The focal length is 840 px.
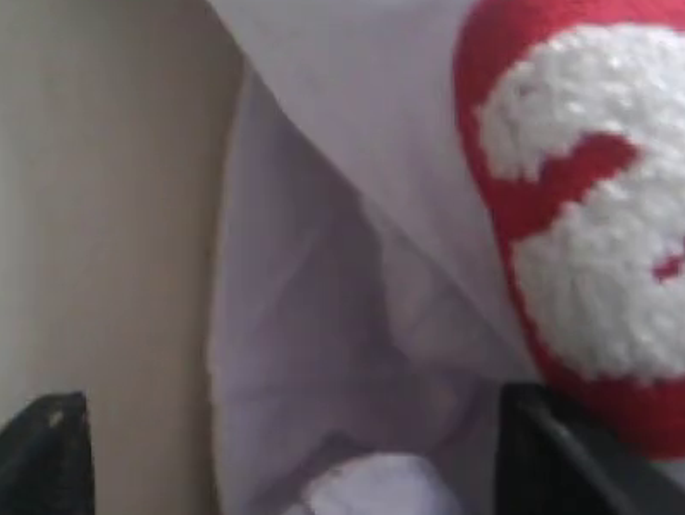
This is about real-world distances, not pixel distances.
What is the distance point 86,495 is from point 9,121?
6.6 cm

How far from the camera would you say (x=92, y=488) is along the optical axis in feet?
0.385

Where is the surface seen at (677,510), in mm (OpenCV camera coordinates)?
(32, 24, 86)

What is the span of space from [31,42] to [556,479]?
0.111m

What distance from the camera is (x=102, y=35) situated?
0.153m

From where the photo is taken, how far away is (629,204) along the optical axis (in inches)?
3.91

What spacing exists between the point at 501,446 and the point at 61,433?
0.060 m

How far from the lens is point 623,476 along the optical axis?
0.092 meters

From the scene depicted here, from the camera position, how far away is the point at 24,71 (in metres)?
0.144

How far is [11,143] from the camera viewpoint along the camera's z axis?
0.142 metres

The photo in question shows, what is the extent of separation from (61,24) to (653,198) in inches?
4.14

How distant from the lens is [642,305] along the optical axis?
0.098 meters

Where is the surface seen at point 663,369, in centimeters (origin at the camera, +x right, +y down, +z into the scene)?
(3.5, 1.2, 9.8)

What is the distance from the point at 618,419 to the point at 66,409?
6.7cm

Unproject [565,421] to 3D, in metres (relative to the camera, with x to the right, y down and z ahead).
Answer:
(0.026, 0.019, 0.104)

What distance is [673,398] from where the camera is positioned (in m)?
0.098

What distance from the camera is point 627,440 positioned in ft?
0.333

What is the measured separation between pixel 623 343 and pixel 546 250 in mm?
14
